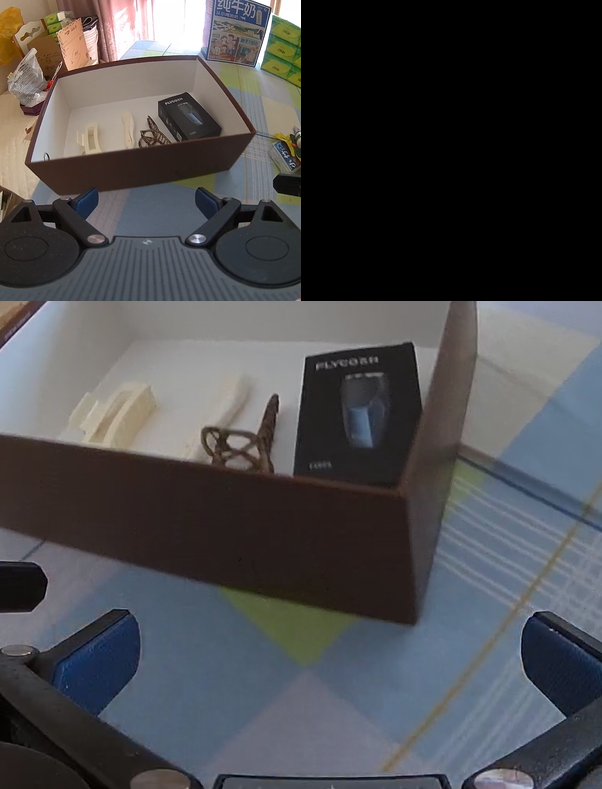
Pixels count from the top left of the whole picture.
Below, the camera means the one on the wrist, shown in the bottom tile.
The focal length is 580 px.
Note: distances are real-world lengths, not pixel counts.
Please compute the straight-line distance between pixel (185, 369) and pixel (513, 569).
33.2 centimetres.
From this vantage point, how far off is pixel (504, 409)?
39.0 centimetres.
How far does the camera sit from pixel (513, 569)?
32.1 centimetres.
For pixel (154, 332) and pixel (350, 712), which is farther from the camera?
Pixel (154, 332).
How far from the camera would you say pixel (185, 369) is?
49.6 centimetres.
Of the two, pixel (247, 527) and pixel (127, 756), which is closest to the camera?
Pixel (127, 756).
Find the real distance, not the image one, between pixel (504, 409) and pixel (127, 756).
38.3 centimetres.
